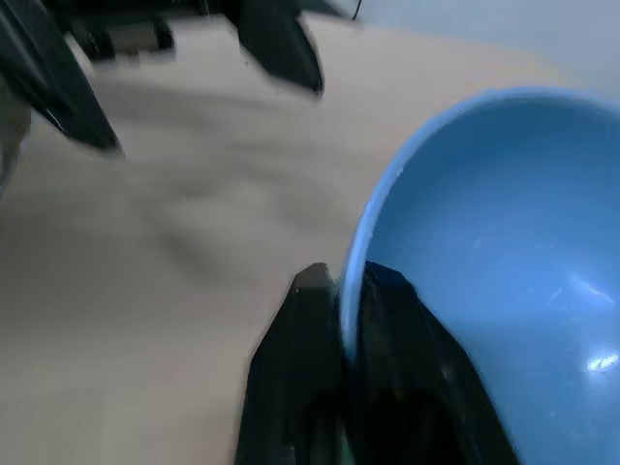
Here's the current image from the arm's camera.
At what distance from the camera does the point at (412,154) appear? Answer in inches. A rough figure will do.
3 in
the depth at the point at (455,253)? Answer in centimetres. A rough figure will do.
12 cm
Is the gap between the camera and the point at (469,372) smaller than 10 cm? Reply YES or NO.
YES
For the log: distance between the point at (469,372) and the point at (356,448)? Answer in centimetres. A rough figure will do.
2 cm
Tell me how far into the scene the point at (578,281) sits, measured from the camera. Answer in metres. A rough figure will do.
0.13 m
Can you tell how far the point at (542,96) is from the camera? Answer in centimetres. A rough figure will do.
9 cm
